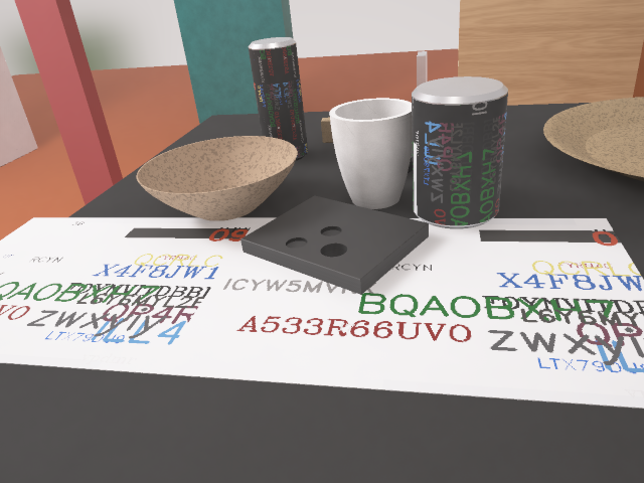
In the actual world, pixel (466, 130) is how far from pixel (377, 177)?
Around 94 millimeters
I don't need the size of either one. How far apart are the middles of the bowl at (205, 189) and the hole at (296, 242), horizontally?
Around 132 millimeters
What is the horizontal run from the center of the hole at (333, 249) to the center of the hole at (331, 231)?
Around 31 millimeters
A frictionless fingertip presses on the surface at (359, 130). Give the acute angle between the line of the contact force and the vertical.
Around 89°
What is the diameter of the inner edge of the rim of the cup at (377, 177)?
Around 65 millimeters
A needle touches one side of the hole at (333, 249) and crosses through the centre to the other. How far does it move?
Around 21 millimeters
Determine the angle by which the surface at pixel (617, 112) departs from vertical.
Around 64°
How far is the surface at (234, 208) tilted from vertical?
Around 47°
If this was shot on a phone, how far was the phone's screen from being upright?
Around 29°
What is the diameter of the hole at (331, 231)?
Around 18 millimeters
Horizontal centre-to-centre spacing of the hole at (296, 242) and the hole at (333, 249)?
Around 34 millimeters
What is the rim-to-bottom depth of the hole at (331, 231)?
Around 4 millimeters
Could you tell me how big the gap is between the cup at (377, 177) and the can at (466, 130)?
Around 5 millimeters
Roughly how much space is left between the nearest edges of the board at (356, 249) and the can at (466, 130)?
Around 15 millimeters
